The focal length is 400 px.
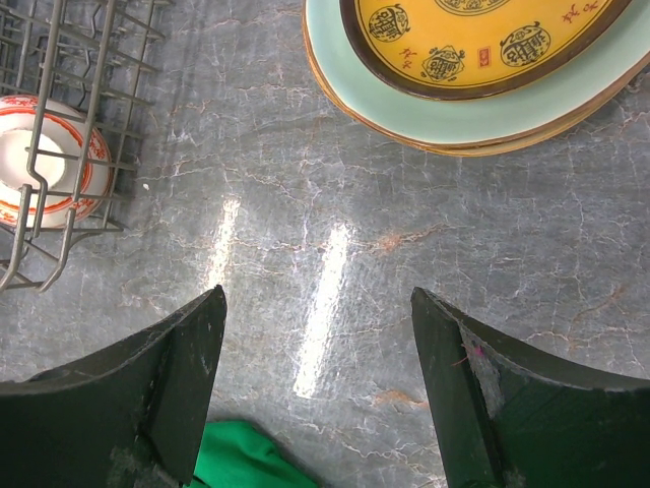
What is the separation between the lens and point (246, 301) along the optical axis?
0.308m

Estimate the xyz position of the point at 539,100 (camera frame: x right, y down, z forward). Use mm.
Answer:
(104, -69, 189)

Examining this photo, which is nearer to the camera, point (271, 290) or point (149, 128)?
point (271, 290)

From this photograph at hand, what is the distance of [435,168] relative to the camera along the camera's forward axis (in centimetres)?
24.5

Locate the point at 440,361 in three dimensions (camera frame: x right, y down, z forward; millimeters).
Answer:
(34, 34, 115)

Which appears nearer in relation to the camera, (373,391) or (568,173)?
(568,173)

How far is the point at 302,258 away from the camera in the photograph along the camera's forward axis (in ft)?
0.938

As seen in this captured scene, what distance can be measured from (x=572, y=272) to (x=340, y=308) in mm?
139

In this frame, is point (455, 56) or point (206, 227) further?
point (206, 227)

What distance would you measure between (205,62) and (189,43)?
27 mm

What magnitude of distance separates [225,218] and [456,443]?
25.3 centimetres

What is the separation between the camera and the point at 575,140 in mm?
212

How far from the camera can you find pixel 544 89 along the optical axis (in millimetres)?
188

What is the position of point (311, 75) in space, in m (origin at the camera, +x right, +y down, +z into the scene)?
(-0.009, -0.121, 0.283)

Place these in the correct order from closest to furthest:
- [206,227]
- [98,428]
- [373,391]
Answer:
[98,428], [373,391], [206,227]

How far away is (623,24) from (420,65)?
9.0 cm

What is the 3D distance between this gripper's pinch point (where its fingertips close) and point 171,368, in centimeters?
6.5

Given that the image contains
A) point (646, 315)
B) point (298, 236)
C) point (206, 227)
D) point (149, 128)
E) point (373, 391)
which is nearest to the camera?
point (646, 315)

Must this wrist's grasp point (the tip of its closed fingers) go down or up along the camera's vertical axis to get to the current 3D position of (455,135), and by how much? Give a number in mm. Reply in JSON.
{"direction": "up", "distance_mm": 77}

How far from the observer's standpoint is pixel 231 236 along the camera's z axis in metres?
0.315

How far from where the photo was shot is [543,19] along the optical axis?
19.4cm

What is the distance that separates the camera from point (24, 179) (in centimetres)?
31.0

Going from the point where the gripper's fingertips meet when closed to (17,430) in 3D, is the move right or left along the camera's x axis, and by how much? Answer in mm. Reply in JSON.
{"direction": "left", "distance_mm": 36}

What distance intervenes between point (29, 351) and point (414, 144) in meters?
0.472

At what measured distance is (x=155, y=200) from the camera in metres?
0.352

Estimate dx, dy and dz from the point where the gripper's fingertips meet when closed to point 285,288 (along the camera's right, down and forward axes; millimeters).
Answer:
(-25, 11, 143)

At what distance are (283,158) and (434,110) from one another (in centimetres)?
12.0
